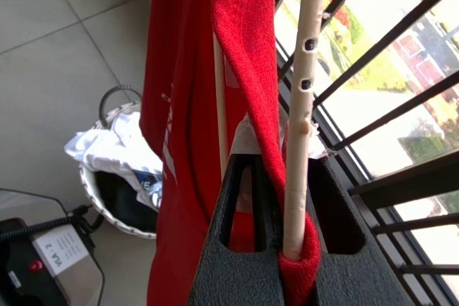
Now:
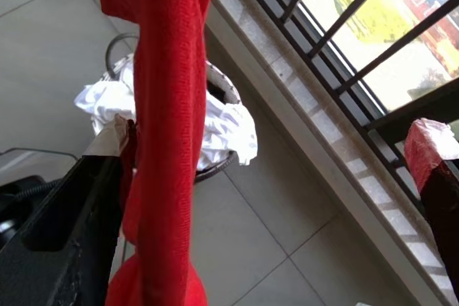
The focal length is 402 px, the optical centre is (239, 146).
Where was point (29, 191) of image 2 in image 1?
[9, 233]
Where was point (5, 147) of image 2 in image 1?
out of view
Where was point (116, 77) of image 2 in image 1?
[108, 126]
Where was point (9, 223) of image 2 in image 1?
out of view
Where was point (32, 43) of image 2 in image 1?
[29, 82]
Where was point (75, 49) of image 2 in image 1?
[71, 91]
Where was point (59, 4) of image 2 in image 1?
[60, 46]
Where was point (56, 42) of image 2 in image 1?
[53, 83]
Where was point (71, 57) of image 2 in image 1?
[67, 98]
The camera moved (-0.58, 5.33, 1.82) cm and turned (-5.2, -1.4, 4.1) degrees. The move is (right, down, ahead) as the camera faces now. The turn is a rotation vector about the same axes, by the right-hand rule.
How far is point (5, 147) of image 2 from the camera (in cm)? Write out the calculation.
Same point in image 1: out of view, so can't triangulate
Depth ≈ 125.1 cm
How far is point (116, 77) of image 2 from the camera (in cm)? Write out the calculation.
Same point in image 1: (108, 126)
Lens distortion: small
With the camera's turn undone = (108, 126) rotated by (5.2, 1.4, -4.1) degrees = (115, 99)
Shift in y = 99 - 77 = 22 px
Pixels from centre = 99 - 146 = -47 px
Depth = (focal length × move down - pixels from centre × move ahead) / shift = (402 × 5.33 - (-47) × 1.82) / 22 = (2142.66 - (-85.54)) / 22 = 2228.2 / 22 = 101.3 cm
